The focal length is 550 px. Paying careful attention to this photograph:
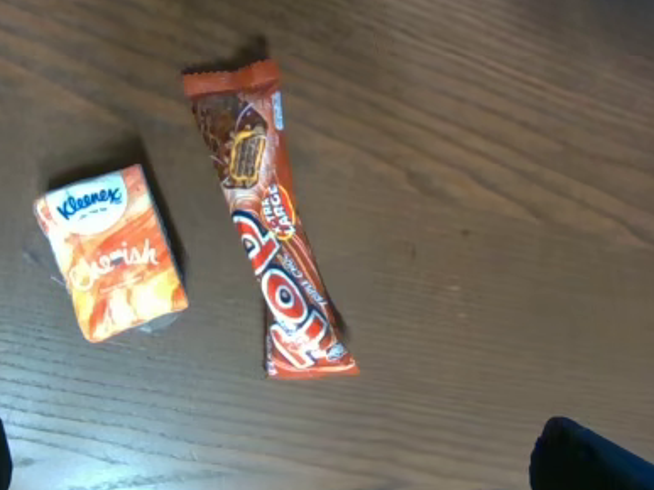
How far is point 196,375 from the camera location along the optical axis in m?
0.300

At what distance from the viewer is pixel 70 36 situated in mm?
266

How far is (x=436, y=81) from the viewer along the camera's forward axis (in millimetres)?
344

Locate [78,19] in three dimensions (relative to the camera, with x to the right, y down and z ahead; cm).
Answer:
(-12.6, -11.5, 26.7)

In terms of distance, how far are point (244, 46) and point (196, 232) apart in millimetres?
105

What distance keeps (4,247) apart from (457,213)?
26.1 cm

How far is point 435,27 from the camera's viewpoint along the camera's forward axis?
34.2 cm

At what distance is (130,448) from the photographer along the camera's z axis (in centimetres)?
28.8

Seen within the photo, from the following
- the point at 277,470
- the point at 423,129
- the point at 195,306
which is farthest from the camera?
the point at 423,129

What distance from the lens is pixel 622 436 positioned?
417 mm

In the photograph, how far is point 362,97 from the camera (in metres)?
0.327

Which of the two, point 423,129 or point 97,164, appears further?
point 423,129

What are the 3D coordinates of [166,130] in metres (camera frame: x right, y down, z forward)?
(-0.086, -0.061, 0.287)

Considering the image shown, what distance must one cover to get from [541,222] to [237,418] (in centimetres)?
23.4

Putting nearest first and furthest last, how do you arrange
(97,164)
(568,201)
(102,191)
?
1. (102,191)
2. (97,164)
3. (568,201)

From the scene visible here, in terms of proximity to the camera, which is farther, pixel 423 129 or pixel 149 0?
pixel 423 129

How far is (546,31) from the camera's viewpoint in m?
0.372

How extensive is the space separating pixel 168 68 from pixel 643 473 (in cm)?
27.4

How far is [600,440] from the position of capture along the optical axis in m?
0.086

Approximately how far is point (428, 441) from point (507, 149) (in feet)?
0.636

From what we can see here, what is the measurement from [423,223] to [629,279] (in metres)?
0.171

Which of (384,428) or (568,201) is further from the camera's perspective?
(568,201)

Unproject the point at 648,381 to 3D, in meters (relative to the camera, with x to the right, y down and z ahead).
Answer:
(0.232, 0.099, 0.422)
